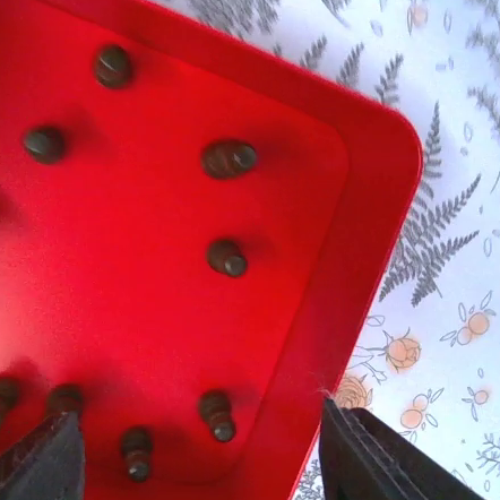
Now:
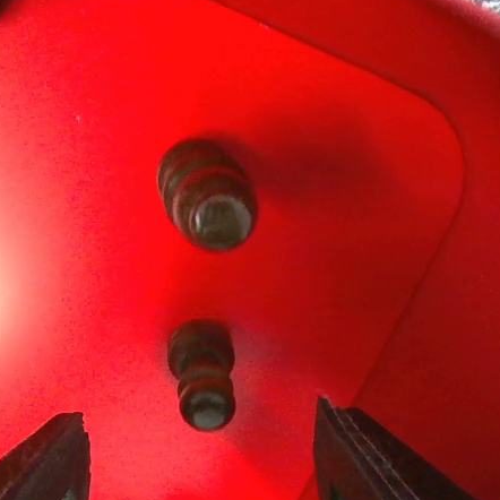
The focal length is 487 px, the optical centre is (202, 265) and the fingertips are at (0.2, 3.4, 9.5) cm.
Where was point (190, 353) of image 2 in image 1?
[221, 245]
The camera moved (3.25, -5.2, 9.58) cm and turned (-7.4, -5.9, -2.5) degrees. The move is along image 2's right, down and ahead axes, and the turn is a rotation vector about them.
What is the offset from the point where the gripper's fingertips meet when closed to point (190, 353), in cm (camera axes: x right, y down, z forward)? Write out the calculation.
In image 1: (221, 245)
Lens distortion: small
With the camera's turn undone = (221, 245) rotated by (7.4, 5.9, 2.5) degrees = (275, 183)
Parallax in y = 183 - 353 = -170 px
Pixels from centre = 183 - 265 = -82 px
Depth = (focal length * move down - pixels from centre * move ahead) / parallax = (487 * (-5.2) - (-82) * 9.58) / (-170) = (-2532.4 - (-785.56)) / (-170) = -1746.84 / (-170) = 10.3 cm
Right of the camera = (x - centre x) * depth / focal length = (190 - 202) * 10.3 / 487 = -0.3 cm
Down from the camera = (y - centre y) * depth / focal length = (353 - 265) * 10.3 / 487 = 1.9 cm
Offset = (right, down, depth) - fingertips = (-0.3, 1.9, 10.3) - (0.2, 3.4, 9.5) = (-0.5, -1.5, 0.8) cm
Would the fingertips close on that exact spot? maybe
